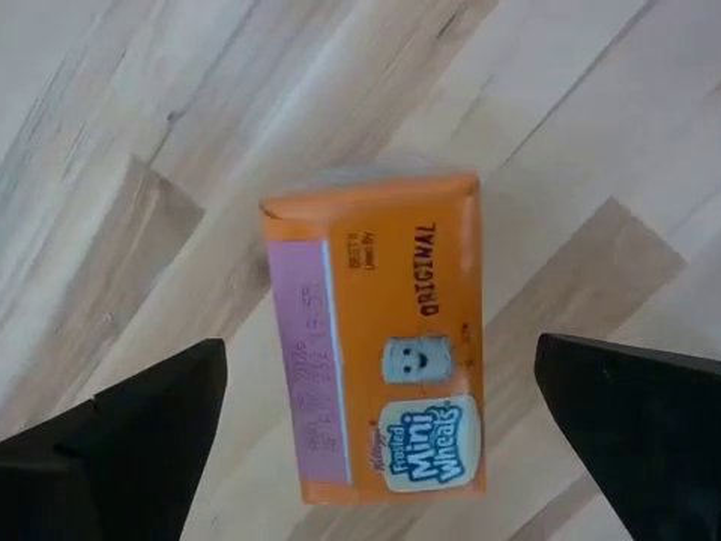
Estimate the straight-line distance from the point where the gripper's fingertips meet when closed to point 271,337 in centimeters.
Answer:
13.1

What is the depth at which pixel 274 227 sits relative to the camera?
0.096 metres

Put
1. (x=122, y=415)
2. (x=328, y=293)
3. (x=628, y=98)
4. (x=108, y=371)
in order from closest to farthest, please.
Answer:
1. (x=122, y=415)
2. (x=328, y=293)
3. (x=628, y=98)
4. (x=108, y=371)

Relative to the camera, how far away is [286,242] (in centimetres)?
9.6

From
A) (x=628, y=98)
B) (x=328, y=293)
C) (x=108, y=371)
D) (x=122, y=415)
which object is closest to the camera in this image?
(x=122, y=415)

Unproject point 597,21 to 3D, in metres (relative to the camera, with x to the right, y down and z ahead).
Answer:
(0.092, -0.097, 0.194)

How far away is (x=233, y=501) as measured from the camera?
0.256 meters

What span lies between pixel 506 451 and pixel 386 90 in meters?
0.181

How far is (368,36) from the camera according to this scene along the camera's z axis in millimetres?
196

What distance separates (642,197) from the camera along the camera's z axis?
0.212 meters

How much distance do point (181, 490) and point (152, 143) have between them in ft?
0.549

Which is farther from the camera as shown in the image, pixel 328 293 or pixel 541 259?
pixel 541 259

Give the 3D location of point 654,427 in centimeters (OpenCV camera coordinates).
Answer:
(4.5, 2.4, 7.6)

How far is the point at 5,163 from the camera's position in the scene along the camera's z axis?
209mm

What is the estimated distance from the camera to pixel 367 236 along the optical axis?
0.095 metres

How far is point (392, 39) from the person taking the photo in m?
0.196

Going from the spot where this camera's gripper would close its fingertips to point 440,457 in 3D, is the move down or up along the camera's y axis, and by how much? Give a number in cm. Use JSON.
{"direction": "down", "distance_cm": 2.1}

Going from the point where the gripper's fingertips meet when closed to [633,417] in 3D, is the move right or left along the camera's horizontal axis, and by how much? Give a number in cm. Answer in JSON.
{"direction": "right", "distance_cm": 3.9}

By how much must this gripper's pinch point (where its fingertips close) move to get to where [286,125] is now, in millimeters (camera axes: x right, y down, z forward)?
(-36, -82, 96)

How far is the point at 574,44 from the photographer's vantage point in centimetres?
19.6

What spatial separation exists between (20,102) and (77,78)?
29 millimetres

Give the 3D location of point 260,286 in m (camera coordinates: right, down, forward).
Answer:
(-0.047, 0.007, 0.224)

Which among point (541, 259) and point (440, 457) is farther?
point (541, 259)

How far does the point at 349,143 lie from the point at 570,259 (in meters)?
0.110

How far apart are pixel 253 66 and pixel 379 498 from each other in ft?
0.558

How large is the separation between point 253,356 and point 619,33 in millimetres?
208

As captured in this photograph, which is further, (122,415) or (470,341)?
(470,341)
